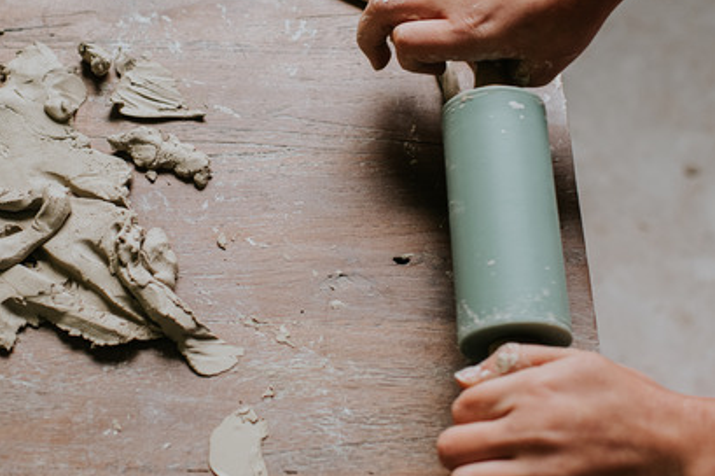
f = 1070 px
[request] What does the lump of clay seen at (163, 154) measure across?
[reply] 1.9cm
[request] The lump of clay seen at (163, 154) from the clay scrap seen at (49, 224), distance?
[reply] 6.6cm
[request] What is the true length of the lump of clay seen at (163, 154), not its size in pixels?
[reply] 5.3cm
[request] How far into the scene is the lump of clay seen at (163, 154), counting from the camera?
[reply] 53.0cm
